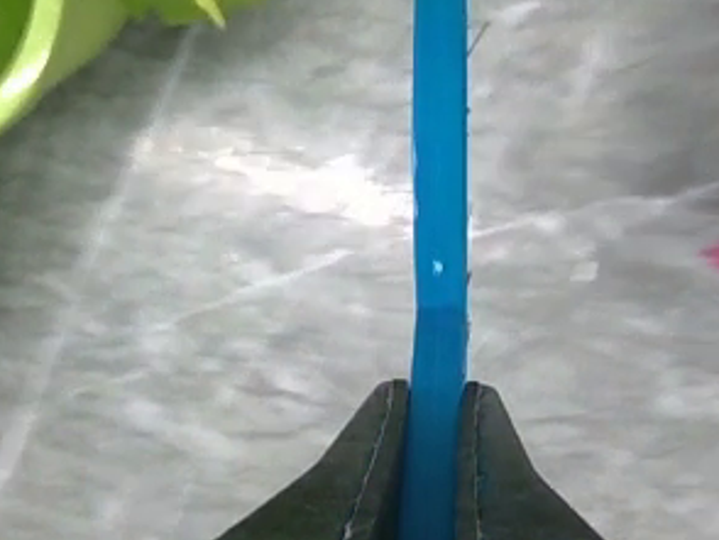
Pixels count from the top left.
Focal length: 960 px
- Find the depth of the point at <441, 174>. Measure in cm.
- 14.5 cm
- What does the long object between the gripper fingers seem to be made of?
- It seems to be made of plastic.
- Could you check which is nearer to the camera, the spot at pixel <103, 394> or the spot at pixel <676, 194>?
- the spot at pixel <676, 194>
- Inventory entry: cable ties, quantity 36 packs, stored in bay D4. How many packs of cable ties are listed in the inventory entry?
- The entry lists 36 packs of cable ties.
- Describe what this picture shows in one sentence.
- Two dark gripper fingers hold a long, flat blue strip above a shiny grey, streaked surface, with something bright green in the top left corner and a bit of pink at the right edge.
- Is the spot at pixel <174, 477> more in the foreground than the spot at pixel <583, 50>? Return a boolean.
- false
